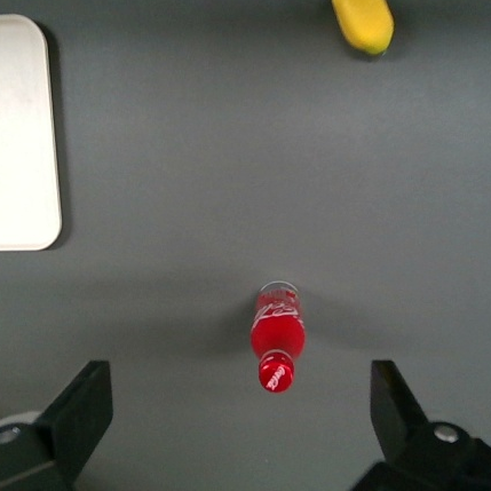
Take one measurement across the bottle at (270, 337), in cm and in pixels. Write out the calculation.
Actual size ~ 4.9 cm
Edge pixels: (251, 337), (303, 337)
Apparent size = 303 - 251 = 52 px
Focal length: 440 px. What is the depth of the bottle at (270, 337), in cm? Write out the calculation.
Distance = focal length * actual size / apparent size = 440 * 4.9 / 52 = 41.5 cm
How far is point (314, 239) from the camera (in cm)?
51.3
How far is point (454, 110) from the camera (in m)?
0.489
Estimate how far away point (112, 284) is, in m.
0.530
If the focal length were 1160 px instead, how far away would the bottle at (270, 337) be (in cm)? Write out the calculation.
Distance = focal length * actual size / apparent size = 1160 * 4.9 / 52 = 109.3 cm
